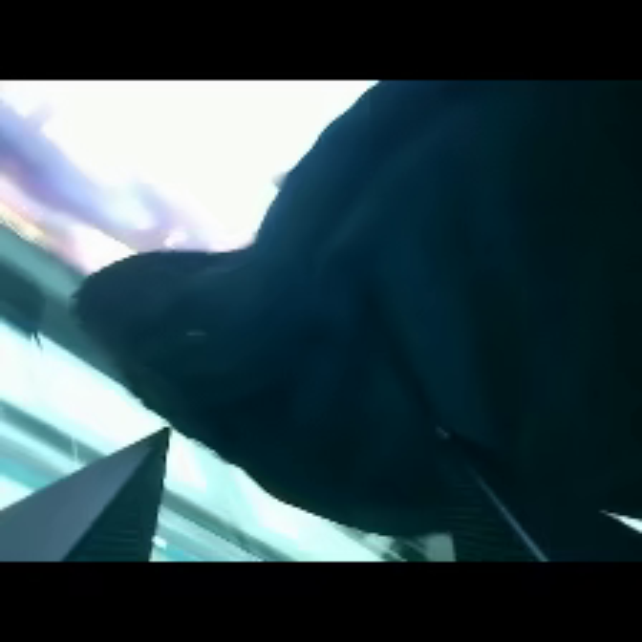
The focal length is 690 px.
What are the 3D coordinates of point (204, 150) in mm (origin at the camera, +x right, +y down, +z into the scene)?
(-35, -67, 252)

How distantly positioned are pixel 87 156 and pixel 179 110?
3.6 cm

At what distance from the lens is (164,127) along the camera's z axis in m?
0.245

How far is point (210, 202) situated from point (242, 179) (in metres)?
0.015

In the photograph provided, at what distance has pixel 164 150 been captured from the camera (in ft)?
0.814

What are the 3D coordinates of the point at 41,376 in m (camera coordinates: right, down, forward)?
(-0.097, 0.017, 0.258)

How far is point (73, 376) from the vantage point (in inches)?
10.32

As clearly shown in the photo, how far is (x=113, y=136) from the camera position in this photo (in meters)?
0.241

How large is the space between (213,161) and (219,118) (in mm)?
15

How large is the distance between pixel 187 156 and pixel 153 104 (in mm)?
21

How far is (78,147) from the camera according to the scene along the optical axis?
23.9cm

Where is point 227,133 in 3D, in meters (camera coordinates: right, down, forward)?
(-0.026, -0.073, 0.253)

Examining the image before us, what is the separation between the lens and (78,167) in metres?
0.240

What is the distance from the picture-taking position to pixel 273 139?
0.845 ft

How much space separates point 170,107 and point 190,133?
0.037 ft

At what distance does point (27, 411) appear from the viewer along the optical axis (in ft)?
0.855

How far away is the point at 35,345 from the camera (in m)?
0.252

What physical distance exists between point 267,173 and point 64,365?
4.16 inches
